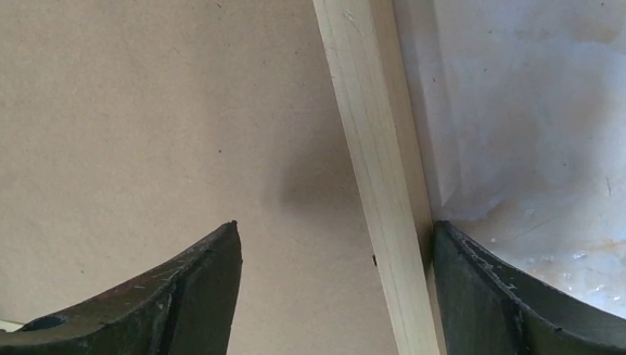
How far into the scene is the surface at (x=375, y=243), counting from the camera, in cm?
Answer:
14.9 centimeters, roughly.
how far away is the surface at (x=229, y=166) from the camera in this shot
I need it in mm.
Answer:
171 millimeters, roughly.
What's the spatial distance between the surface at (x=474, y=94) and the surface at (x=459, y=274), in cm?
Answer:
Straight line: 4.8 centimeters.
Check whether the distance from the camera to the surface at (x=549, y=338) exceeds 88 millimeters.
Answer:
no
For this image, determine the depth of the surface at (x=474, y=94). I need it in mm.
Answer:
I'd estimate 125 millimeters.
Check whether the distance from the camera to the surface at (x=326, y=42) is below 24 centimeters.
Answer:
yes
